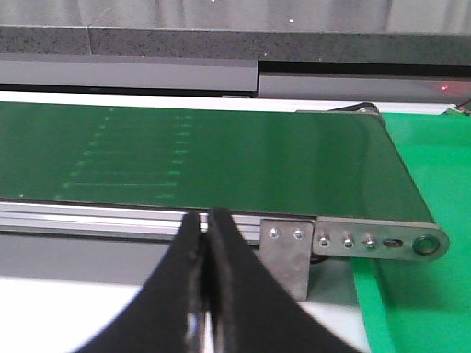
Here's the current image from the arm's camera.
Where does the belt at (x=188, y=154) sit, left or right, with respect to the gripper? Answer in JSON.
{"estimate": "left"}
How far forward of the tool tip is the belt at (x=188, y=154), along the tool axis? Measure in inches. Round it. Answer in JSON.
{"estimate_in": 9}
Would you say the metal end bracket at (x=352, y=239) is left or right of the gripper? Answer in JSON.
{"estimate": "right"}
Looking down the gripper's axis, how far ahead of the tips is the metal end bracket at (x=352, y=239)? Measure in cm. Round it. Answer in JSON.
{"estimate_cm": 14}
